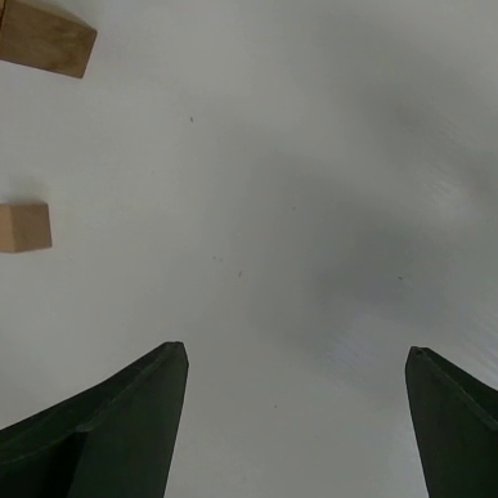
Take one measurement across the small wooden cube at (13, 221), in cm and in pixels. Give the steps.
Physical span ≈ 3.0 cm
Edges: (13, 204), (15, 253)
Span in the image = √((15 − 13)² + (253 − 204)²) = 49 px
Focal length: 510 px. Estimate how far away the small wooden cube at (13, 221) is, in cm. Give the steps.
Distance from the camera = focal length × physical span / span in the image = 510 × 3.0 / 49 = 31.2 cm
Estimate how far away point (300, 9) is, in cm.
25.1
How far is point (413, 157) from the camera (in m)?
0.25
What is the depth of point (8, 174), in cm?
34.0
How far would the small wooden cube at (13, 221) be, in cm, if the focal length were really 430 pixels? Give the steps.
Distance from the camera = focal length × physical span / span in the image = 430 × 3.0 / 49 = 26.3 cm
